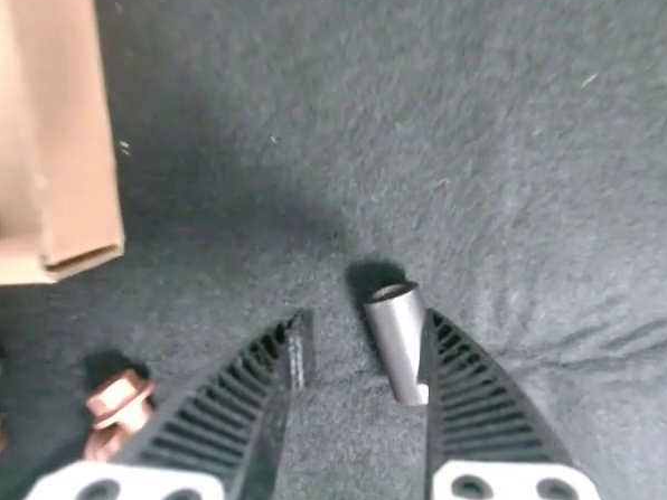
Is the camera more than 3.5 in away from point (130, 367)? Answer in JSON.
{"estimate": true}
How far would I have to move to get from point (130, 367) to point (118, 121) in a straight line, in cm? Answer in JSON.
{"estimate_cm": 8.0}
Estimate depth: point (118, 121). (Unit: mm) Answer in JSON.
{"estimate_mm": 156}
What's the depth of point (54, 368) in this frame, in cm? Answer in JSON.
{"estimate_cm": 17.1}
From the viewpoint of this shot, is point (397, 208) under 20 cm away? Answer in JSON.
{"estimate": true}
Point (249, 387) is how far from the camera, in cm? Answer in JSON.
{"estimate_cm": 10.3}
